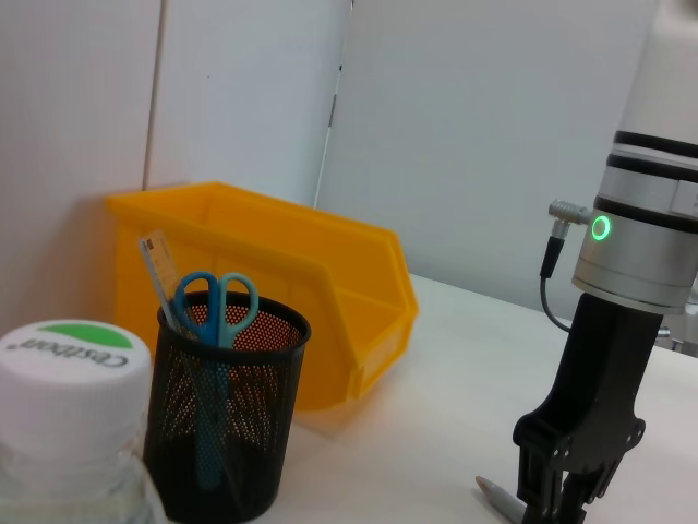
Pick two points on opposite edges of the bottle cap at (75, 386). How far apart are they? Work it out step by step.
Actual size ≈ 3.2 cm
Edge pixels: (75, 320), (75, 459)
Size in pixels = 459 − 320 = 139 px
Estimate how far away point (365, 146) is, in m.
0.92
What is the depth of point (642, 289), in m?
0.31
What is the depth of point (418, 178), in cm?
90.2
